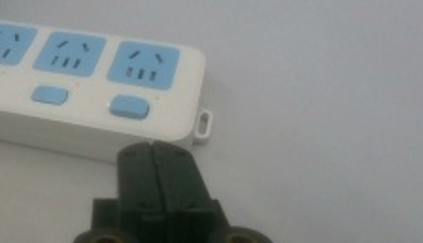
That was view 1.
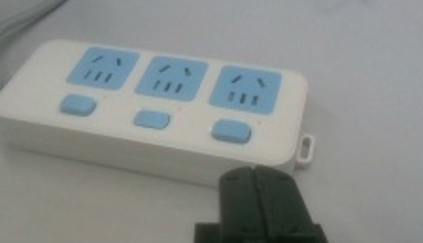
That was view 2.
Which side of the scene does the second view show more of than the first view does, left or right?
Left
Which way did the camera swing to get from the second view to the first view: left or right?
Right
